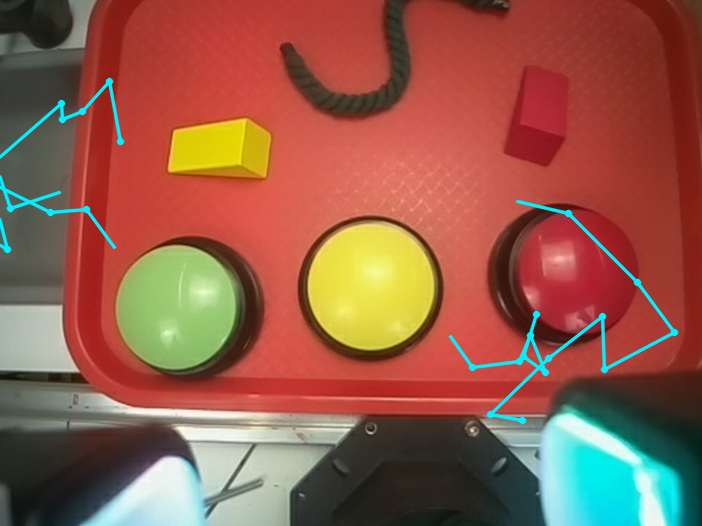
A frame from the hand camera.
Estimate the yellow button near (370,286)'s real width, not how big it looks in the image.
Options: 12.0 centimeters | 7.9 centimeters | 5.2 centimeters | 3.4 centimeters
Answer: 7.9 centimeters
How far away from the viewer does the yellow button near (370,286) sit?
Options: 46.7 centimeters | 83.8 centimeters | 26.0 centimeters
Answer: 26.0 centimeters
